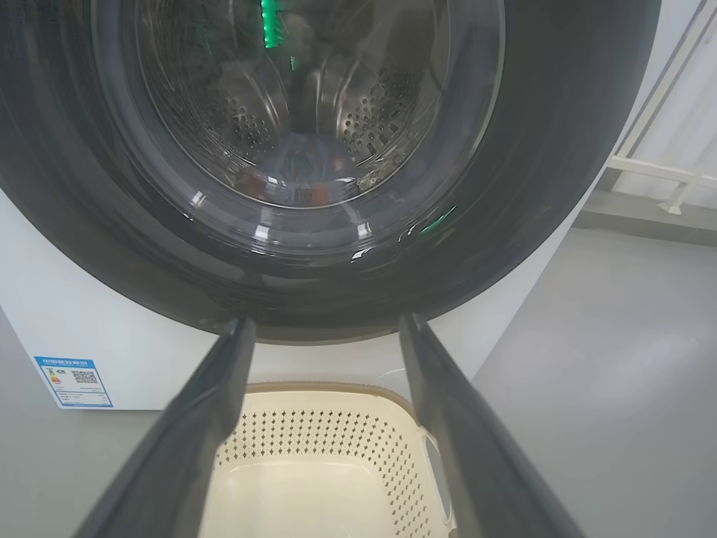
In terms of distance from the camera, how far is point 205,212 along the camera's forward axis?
0.330m

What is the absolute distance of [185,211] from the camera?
31.8 cm

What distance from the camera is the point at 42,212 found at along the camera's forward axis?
0.853 ft

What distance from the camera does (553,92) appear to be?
0.266 m

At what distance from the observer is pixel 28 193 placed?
0.247 meters

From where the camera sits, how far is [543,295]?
972mm

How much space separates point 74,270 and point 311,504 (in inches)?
15.57

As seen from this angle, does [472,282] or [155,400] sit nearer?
[472,282]

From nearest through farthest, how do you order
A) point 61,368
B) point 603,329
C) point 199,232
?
point 199,232
point 61,368
point 603,329

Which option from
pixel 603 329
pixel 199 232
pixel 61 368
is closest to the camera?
pixel 199 232

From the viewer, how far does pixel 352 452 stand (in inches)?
20.34

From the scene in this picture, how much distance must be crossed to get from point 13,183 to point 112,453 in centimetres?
38.4

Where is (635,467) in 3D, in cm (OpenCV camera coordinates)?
(45.6, 32.6, 61.5)

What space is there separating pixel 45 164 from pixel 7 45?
0.079 m

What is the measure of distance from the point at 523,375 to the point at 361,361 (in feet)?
1.332

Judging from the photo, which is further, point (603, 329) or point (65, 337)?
point (603, 329)

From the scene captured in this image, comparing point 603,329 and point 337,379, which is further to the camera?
point 603,329

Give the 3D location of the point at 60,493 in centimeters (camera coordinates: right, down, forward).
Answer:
(-35.5, 27.0, 40.8)

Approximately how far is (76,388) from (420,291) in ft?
1.465

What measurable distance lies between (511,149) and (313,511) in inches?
18.71

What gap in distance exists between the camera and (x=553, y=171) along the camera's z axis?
0.299 metres

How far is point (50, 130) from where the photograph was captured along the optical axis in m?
0.240

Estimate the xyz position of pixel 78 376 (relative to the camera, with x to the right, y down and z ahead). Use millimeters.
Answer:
(-346, 134, 429)
